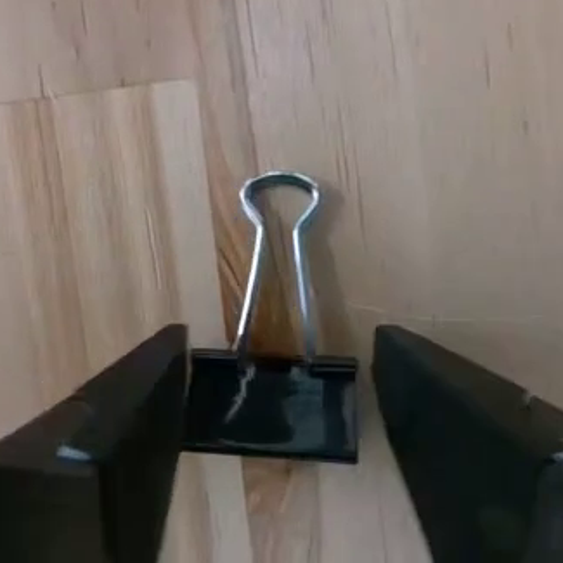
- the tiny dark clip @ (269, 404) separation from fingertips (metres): 0.01
